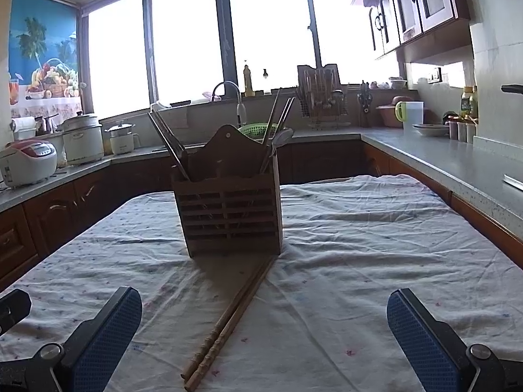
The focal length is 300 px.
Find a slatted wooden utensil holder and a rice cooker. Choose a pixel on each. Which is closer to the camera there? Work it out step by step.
Slatted wooden utensil holder: pixel (228, 214), depth ≈ 41.0 cm
Rice cooker: pixel (84, 145), depth ≈ 153.6 cm
Compare the depths: 41.0 < 153.6
Closer to the camera: slatted wooden utensil holder
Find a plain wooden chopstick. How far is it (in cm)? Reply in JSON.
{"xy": [190, 384], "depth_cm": 19.8}
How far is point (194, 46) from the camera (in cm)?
203.1
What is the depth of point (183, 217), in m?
0.419
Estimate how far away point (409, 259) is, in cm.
34.9
